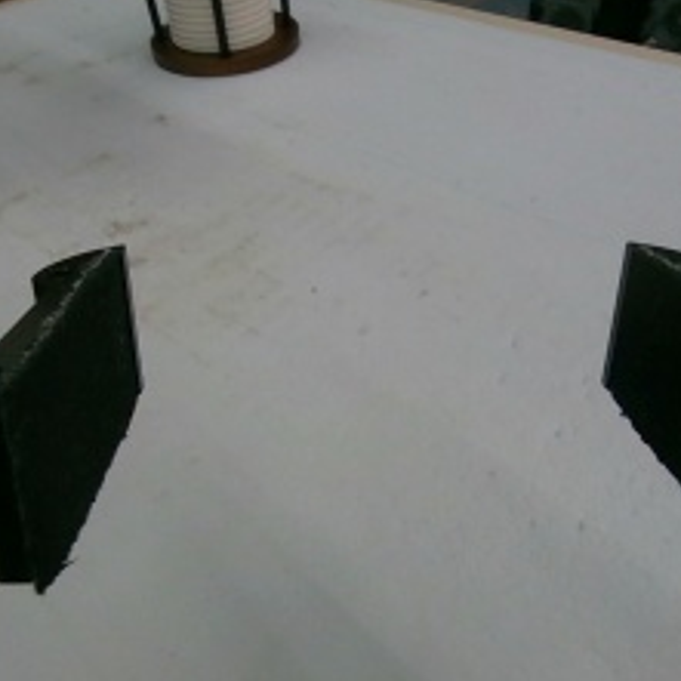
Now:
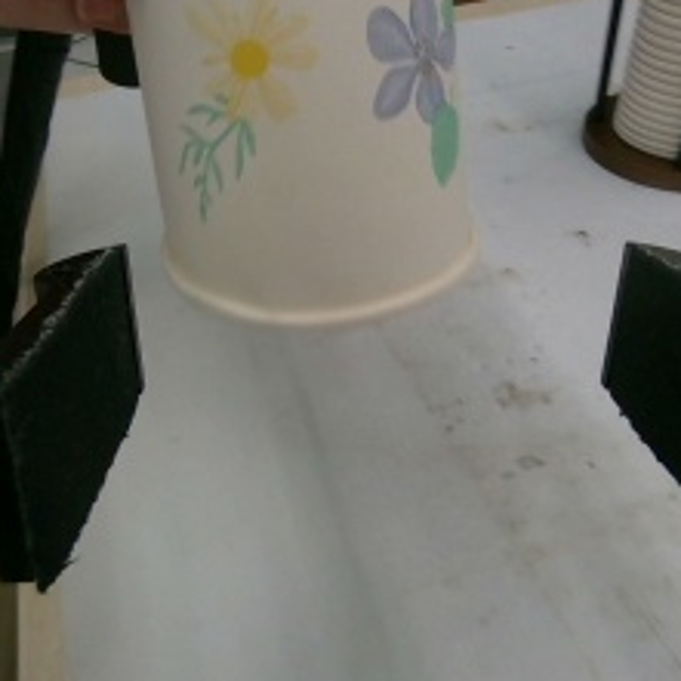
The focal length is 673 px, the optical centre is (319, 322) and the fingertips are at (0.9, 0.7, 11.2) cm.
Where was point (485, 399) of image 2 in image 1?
[98, 237]
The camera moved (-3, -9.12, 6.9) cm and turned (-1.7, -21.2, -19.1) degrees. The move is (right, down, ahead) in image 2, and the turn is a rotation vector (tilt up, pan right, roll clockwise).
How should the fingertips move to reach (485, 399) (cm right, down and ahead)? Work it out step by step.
In image 1: (98, 237)
Lens distortion: small
With the camera's turn undone = (98, 237) rotated by (1.7, 21.2, 19.1) degrees = (391, 196)
Disparity in y = 196 - 399 = -203 px
Pixels from centre = 196 - 322 = -126 px
Depth = (focal length · move down - pixels from centre · move ahead) / disparity = (673 · (-9.12) - (-126) · 6.9) / (-203) = (-6137.76 - (-869.4)) / (-203) = -5268.36 / (-203) = 26.0 cm
Right of the camera = (x - centre x) · depth / focal length = (485 - 319) · 26.0 / 673 = 6.4 cm
Down from the camera = (y - centre y) · depth / focal length = (399 - 322) · 26.0 / 673 = 3.0 cm
Offset = (right, down, depth) - fingertips = (6.4, 3.0, 26.0) - (0.9, 0.7, 11.2) = (5.5, 2.3, 14.8) cm
Between the fingers? no
